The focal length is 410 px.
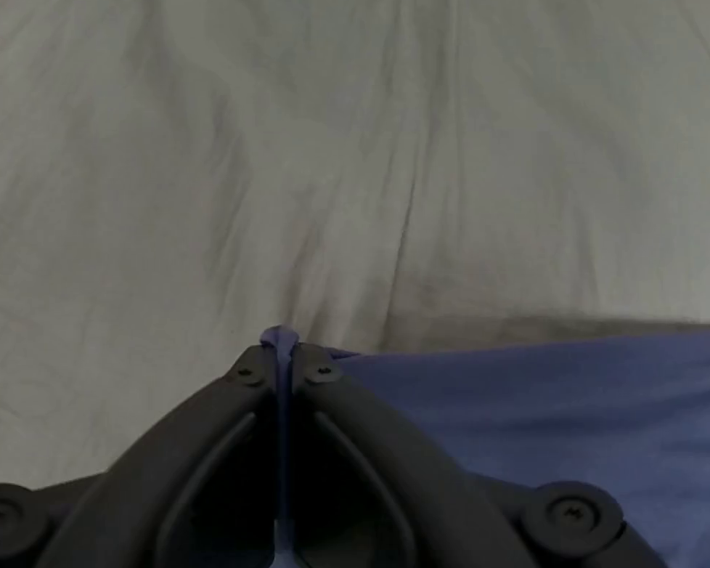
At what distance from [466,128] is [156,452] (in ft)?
0.628

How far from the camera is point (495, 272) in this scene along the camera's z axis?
176 millimetres

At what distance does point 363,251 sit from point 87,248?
0.399ft

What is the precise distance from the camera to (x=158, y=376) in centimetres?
14.8

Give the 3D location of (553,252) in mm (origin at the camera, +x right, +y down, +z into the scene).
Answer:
(93, -10, 182)

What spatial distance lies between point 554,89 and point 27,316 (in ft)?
0.990

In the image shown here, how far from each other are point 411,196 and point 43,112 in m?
0.207

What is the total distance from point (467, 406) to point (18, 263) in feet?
0.674

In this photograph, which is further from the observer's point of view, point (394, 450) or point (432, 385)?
point (432, 385)

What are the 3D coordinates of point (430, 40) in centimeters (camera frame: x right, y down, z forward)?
(5.0, -13.8, 21.1)

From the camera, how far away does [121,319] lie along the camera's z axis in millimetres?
152

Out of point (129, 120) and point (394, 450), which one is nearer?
point (394, 450)

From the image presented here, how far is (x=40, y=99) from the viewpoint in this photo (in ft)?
0.566

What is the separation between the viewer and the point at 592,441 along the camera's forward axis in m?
0.166

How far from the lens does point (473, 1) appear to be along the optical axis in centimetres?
22.7

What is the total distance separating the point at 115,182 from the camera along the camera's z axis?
0.166m

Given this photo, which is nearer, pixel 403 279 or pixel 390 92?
pixel 403 279

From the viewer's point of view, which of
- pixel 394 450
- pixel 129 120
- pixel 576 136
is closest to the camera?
pixel 394 450

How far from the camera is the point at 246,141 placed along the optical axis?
0.589 ft

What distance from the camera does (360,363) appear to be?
0.504 feet

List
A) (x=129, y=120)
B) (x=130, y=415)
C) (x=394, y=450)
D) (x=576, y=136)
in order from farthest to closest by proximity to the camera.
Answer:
(x=576, y=136), (x=129, y=120), (x=130, y=415), (x=394, y=450)

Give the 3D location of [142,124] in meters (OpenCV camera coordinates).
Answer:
(-0.106, -0.077, 0.175)

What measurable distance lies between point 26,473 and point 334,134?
0.209 metres
